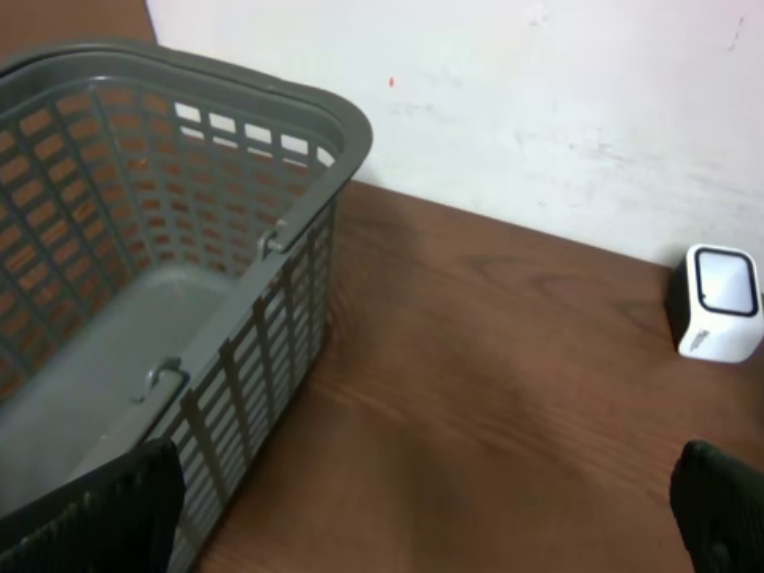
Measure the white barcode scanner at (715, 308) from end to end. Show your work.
Actual span ≈ 13.6 cm
Endpoints: (715, 247), (715, 360)
Span in the image = 360 − 247 = 113 px
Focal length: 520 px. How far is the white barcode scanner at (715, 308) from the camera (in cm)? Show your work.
Depth = focal length × actual span ÷ span in the image = 520 × 13.6 ÷ 113 = 62.6 cm
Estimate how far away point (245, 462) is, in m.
0.430
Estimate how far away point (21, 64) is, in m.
0.394
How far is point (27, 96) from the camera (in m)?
0.404
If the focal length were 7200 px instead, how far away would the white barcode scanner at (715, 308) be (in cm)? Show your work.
Depth = focal length × actual span ÷ span in the image = 7200 × 13.6 ÷ 113 = 866.5 cm
